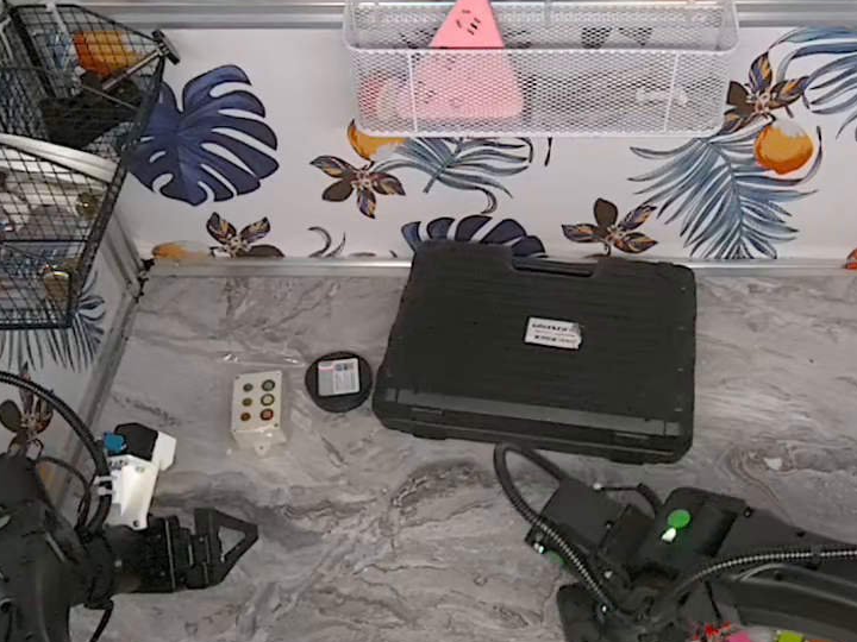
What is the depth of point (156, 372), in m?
1.143
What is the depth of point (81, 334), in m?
1.160
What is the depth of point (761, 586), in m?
0.539
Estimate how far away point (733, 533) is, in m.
0.576
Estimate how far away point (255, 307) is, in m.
1.203
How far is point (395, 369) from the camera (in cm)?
104.1
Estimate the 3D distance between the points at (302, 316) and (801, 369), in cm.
65.8
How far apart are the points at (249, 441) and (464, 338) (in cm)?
28.1
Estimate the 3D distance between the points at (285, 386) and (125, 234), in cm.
36.1
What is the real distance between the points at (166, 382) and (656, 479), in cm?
62.5
